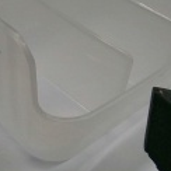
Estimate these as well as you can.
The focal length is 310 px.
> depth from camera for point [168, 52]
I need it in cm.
21.2 centimetres
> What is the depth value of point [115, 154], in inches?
8.0 inches
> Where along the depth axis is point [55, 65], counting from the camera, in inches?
8.9 inches
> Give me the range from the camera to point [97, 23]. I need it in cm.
24.6 centimetres
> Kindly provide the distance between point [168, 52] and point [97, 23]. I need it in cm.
6.2 centimetres
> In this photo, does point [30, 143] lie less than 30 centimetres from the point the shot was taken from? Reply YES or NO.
YES
